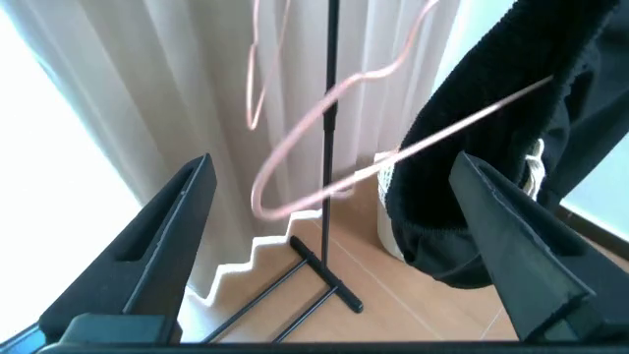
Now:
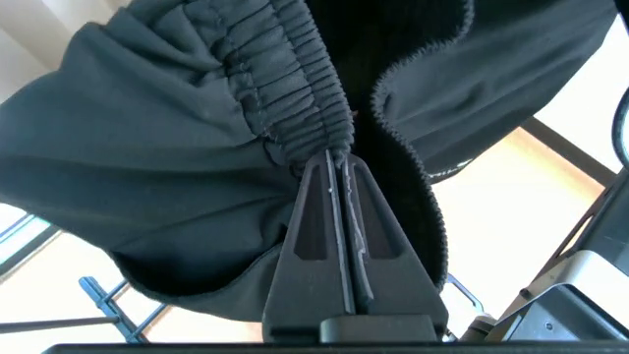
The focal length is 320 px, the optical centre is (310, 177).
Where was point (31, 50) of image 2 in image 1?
[156, 128]
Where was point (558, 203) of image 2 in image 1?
out of view
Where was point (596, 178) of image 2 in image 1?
out of view
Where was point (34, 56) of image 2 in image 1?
[156, 133]
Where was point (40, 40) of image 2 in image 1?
[164, 121]
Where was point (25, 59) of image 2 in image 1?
[149, 134]
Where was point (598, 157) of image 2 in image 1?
out of view
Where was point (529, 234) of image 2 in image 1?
out of view
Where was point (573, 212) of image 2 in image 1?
out of view
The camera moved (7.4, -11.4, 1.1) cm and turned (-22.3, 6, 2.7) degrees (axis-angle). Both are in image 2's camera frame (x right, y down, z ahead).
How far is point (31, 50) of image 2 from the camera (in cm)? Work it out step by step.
Match in image 1: (156, 128)
Lens distortion: small
Without the rotation = (156, 128) rotated by (22.3, -6, -2.7) degrees = (78, -13)
Parallax in y = -13 - 50 = -63 px
Pixels from centre = -13 - 177 = -190 px
Depth = (focal length × move down - pixels from centre × move ahead) / parallax = (320 × (-11.4) - (-190) × 1.1) / (-63) = (-3648 - (-209)) / (-63) = -3439 / (-63) = 54.6 cm
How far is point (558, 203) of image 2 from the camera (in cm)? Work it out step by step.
Match in image 1: out of view, so can't triangulate
Estimated depth ≈ 136.3 cm
